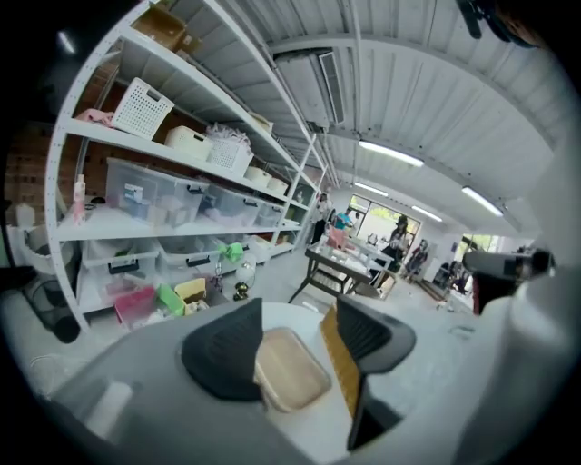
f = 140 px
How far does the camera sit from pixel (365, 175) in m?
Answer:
4.07 m.
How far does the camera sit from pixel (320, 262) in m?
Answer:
1.15 m.
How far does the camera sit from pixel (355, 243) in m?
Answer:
2.14 m.
